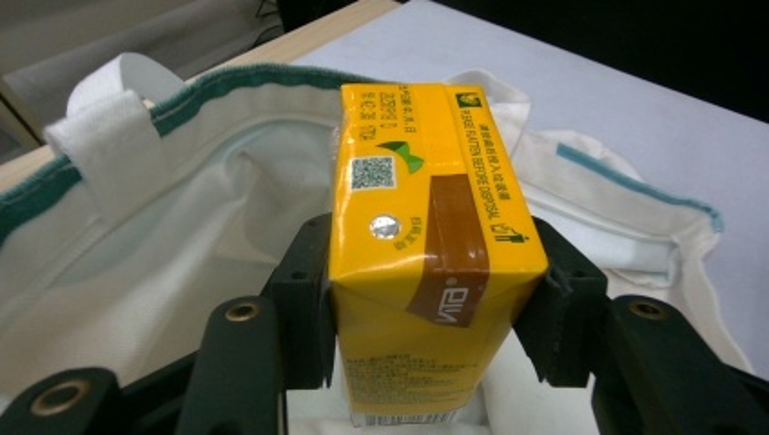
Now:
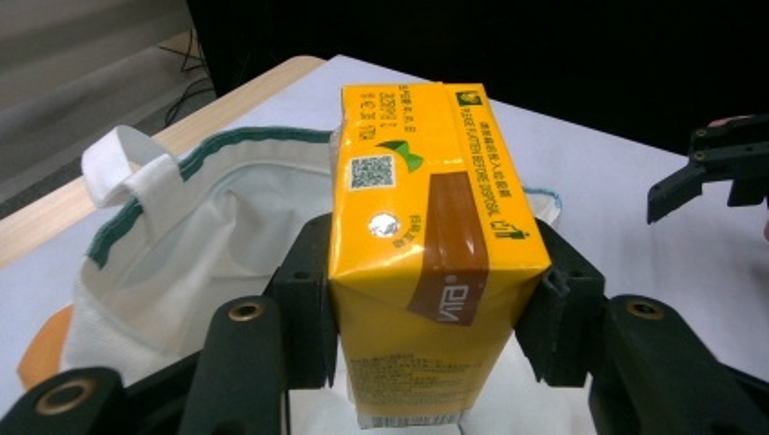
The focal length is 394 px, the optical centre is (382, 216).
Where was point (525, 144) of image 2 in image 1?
[648, 128]
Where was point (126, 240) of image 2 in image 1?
[47, 220]
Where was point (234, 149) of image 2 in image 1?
[253, 95]
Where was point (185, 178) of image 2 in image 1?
[164, 131]
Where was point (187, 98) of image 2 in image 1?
[260, 45]
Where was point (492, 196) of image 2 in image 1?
moved
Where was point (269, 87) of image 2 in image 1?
[332, 30]
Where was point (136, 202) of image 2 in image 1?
[67, 162]
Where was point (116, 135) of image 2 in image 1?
[119, 65]
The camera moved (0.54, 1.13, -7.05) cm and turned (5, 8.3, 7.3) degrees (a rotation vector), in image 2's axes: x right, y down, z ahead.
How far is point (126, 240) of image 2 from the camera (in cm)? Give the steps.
Same point in image 1: (47, 220)
Lens distortion: small
Without the rotation = (47, 220) rotated by (-5, -8.3, -7.3) degrees = (-64, 312)
Disparity in x = -64 - 126 = -190 px
Pixels from centre = -64 - 382 = -446 px
Depth = (focal length * move right - pixels from centre * move ahead) / disparity = (394 * 0.54 - (-446) * (-7.05)) / (-190) = (212.76 - 3144.3) / (-190) = -2931.54 / (-190) = 15.4 cm
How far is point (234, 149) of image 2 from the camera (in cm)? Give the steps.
Same point in image 1: (253, 95)
Lens distortion: small
Without the rotation = (253, 95) rotated by (-5, -8.3, -7.3) degrees = (177, 147)
Disparity in x = 177 - 234 = -57 px
Pixels from centre = 177 - 382 = -205 px
Depth = (focal length * move right - pixels from centre * move ahead) / disparity = (394 * 0.54 - (-205) * (-7.05)) / (-57) = (212.76 - 1445.25) / (-57) = -1232.49 / (-57) = 21.6 cm
